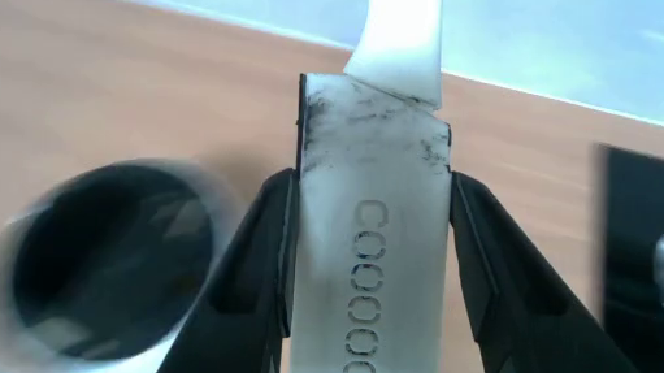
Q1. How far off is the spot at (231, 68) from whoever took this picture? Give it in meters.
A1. 0.729

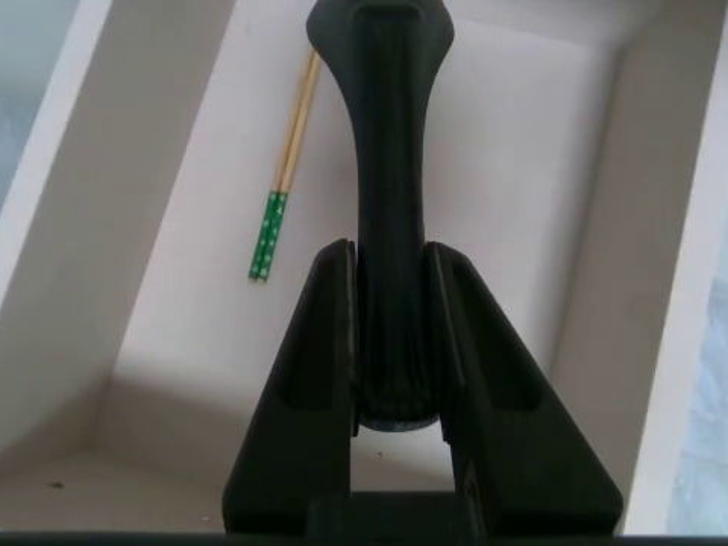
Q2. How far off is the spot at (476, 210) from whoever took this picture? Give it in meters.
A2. 0.403

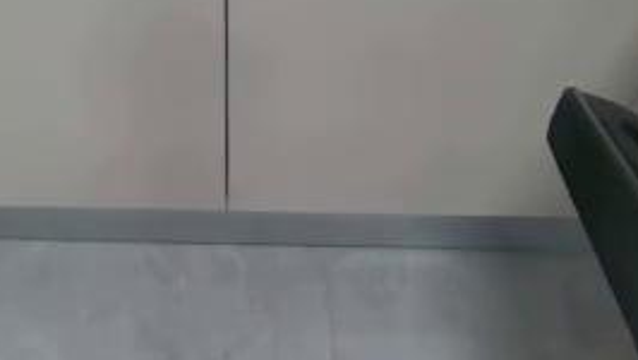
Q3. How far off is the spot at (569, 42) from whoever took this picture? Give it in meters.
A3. 0.781

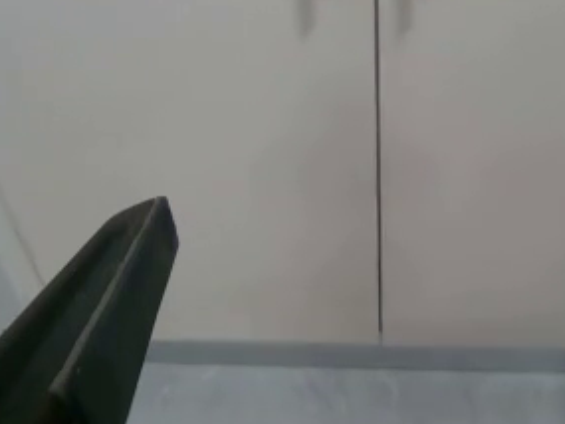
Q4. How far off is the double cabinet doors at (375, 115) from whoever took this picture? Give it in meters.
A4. 0.614

